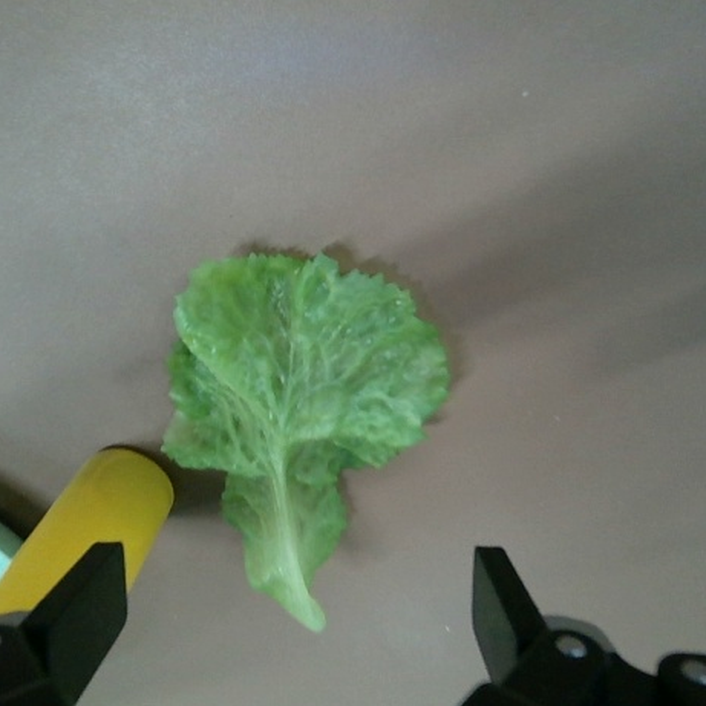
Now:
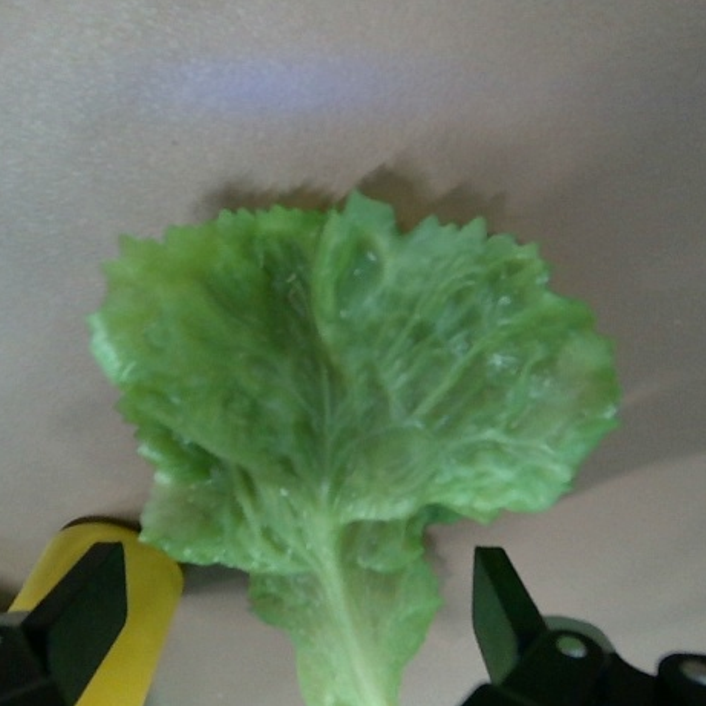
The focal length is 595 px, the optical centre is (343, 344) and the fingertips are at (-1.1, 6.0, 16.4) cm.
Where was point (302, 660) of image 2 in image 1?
[250, 551]
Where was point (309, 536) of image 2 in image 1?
[269, 450]
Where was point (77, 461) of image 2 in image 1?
[121, 402]
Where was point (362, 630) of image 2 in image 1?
[293, 527]
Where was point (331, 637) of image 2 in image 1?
[274, 530]
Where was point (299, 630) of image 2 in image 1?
[252, 525]
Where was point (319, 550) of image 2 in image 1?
[274, 460]
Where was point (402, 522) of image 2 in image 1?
[326, 457]
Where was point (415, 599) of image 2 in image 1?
[329, 516]
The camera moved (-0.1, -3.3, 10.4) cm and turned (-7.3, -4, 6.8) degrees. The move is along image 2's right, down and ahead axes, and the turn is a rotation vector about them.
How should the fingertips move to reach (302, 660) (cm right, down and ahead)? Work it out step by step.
Match in image 1: (250, 551)
Lens distortion: small
With the camera's turn undone = (250, 551) rotated by (7.3, 4, -6.8) degrees = (314, 475)
Parallax in y = 475 − 660 = -185 px
Pixels from centre = 475 − 344 = 131 px
Depth = (focal length × move down − pixels from centre × move ahead) ÷ parallax = (595 × (-3.3) − 131 × 10.4) ÷ (-185) = (-1963.5 − 1362.4) ÷ (-185) = -3325.9 ÷ (-185) = 18.0 cm
Right of the camera = (x − centre x) × depth ÷ focal length = (302 − 343) × 18.0 ÷ 595 = -1.2 cm
Down from the camera = (y − centre y) × depth ÷ focal length = (660 − 344) × 18.0 ÷ 595 = 9.6 cm
From the fingertips = (right, down, depth) − fingertips = (-1.2, 9.6, 18.0) − (-1.1, 6.0, 16.4) = (-0.1, 3.6, 1.6) cm
Is that point where the fingertips would close? no
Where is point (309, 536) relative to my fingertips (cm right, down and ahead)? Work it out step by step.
Match in image 1: (269, 450)
Lens distortion: small
With the camera's turn undone = (269, 450) rotated by (7.3, 4, -6.8) degrees = (320, 378)
Parallax in y = 378 − 536 = -158 px
Pixels from centre = 378 − 344 = 34 px
Depth = (focal length × move down − pixels from centre × move ahead) ÷ parallax = (595 × (-3.3) − 34 × 10.4) ÷ (-158) = (-1963.5 − 353.6) ÷ (-158) = -2317.1 ÷ (-158) = 14.7 cm
Right of the camera = (x − centre x) × depth ÷ focal length = (309 − 343) × 14.7 ÷ 595 = -0.8 cm
Down from the camera = (y − centre y) × depth ÷ focal length = (536 − 344) × 14.7 ÷ 595 = 4.7 cm
From the fingertips = (right, down, depth) − fingertips = (-0.8, 4.7, 14.7) − (-1.1, 6.0, 16.4) = (0.3, -1.3, -1.7) cm
Is that point where the fingertips would close? maybe
